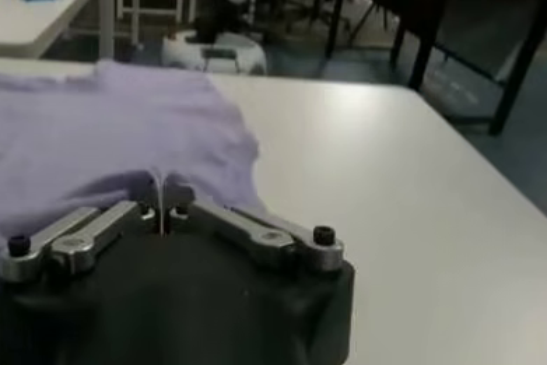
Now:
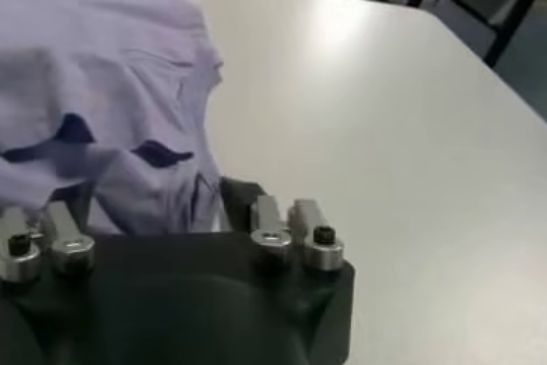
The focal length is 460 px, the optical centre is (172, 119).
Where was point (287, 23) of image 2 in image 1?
[305, 109]
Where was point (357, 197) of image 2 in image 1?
[367, 230]
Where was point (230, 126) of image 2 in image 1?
[276, 189]
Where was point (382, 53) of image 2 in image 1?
[380, 128]
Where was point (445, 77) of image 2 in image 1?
[429, 143]
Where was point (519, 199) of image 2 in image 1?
[480, 225]
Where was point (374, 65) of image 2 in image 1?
[374, 137]
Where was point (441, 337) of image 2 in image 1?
[424, 307]
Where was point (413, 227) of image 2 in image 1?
[405, 246]
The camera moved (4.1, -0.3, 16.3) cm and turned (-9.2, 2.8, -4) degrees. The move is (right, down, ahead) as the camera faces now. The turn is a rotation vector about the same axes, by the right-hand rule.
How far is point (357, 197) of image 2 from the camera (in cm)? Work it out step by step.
Match in image 1: (367, 230)
Lens distortion: small
With the camera's turn undone = (367, 230) rotated by (9.2, -2.8, 4) degrees = (331, 165)
Disparity in y = 165 - 197 = -32 px
Pixels from centre = 165 - 119 = 46 px
Depth = (focal length * move down - pixels from centre * move ahead) / disparity = (460 * (-0.3) - 46 * 16.3) / (-32) = (-138 - 749.8) / (-32) = -887.8 / (-32) = 27.7 cm
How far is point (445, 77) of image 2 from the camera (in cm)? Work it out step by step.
Match in image 1: (429, 143)
Lens distortion: small
With the camera's turn undone = (429, 143) rotated by (9.2, -2.8, 4) degrees = (401, 86)
Disparity in x = 401 - 445 = -44 px
Pixels from centre = 401 - 172 = 229 px
Depth = (focal length * move right - pixels from centre * move ahead) / disparity = (460 * 4.1 - 229 * 16.3) / (-44) = (1886 - 3732.7) / (-44) = -1846.7 / (-44) = 42.0 cm
